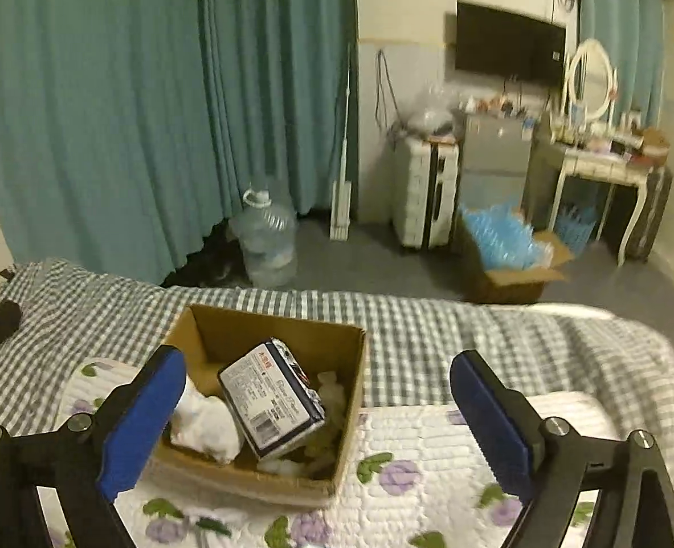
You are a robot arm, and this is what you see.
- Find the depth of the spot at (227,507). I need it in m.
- 0.33 m
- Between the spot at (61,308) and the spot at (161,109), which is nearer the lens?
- The spot at (61,308)
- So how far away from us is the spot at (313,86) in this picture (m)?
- 1.90 m
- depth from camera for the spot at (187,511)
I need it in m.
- 0.30 m
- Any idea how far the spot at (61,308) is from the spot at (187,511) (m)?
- 0.48 m
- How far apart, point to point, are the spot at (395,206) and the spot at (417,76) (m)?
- 0.79 m
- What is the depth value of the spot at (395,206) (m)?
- 2.05 m
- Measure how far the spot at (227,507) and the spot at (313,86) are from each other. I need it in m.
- 2.10 m
